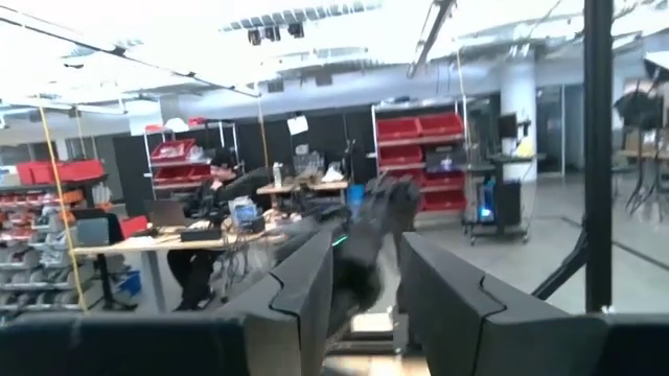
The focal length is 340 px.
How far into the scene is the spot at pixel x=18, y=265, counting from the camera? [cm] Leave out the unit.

241.3

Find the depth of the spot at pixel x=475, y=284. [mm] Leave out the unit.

69

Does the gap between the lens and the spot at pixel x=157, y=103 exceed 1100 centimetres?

No.

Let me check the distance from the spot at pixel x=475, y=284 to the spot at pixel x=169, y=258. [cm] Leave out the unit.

312.8

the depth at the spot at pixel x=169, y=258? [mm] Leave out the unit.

2802

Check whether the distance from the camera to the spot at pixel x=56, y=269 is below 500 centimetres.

Yes.

